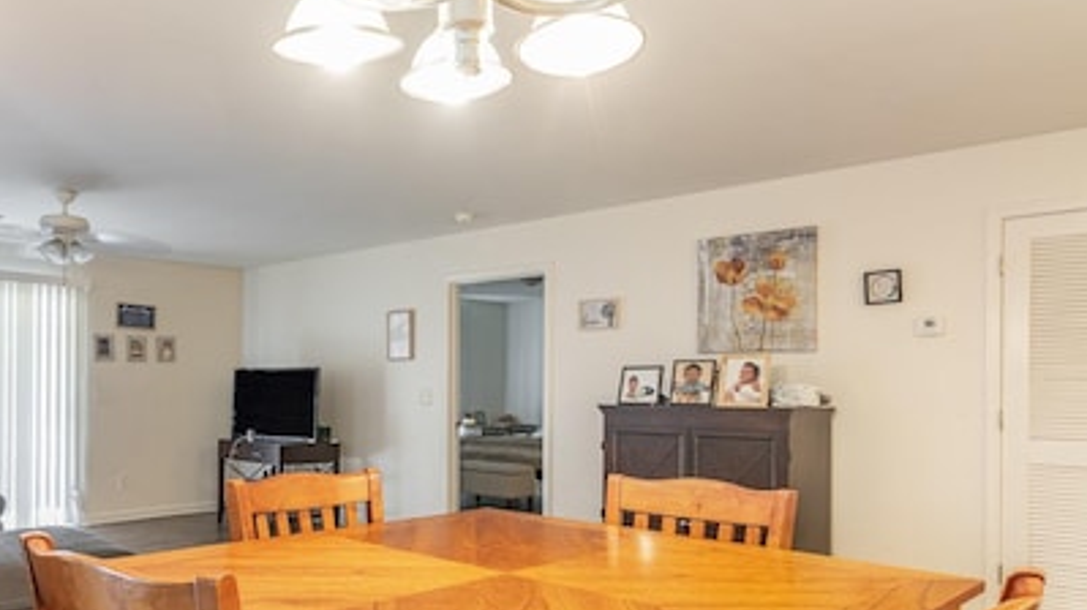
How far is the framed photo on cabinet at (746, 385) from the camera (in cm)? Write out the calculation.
Endpoints: (717, 383), (769, 383)
Real size ≈ 26.0 cm
Size in the image = 769 - 717 = 52 px
Focal length ≈ 820 px
Depth = focal length × real size / size in the image = 820 × 26.0 / 52 = 410.0 cm
